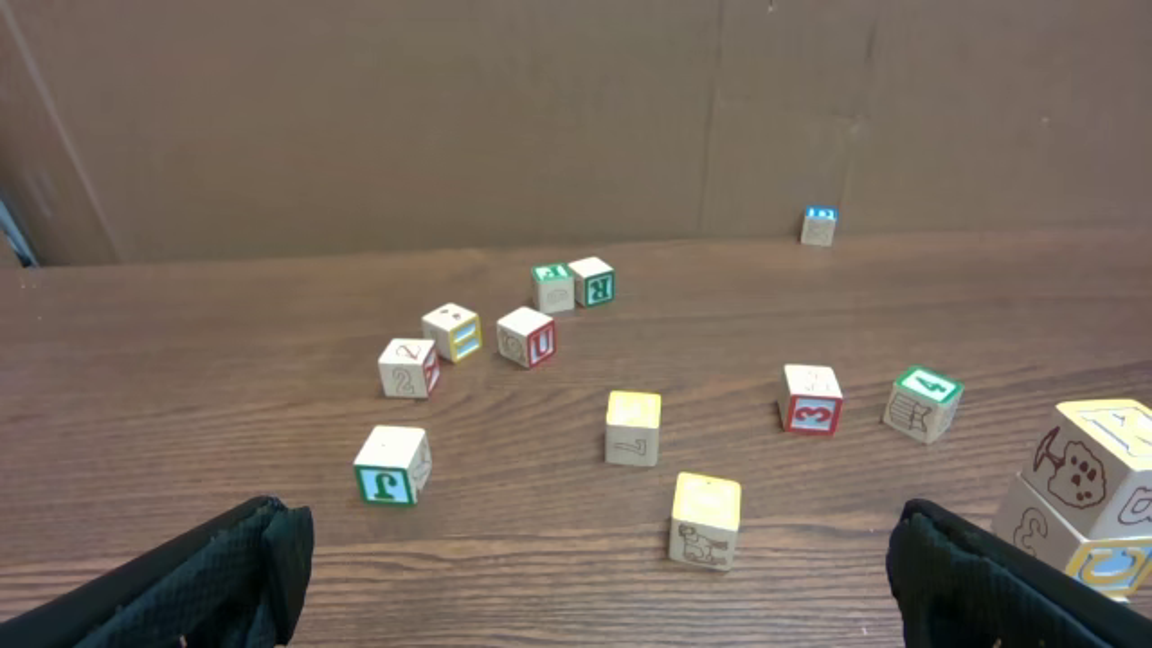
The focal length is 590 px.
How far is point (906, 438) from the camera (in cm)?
35.3
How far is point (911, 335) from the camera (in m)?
0.453
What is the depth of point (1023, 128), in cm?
58.3
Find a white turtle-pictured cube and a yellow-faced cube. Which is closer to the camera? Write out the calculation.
White turtle-pictured cube: pixel (393, 459), depth ≈ 30.4 cm
Yellow-faced cube: pixel (706, 504), depth ≈ 27.4 cm
Compare the depths: 27.4 < 30.4
Closer to the camera: yellow-faced cube
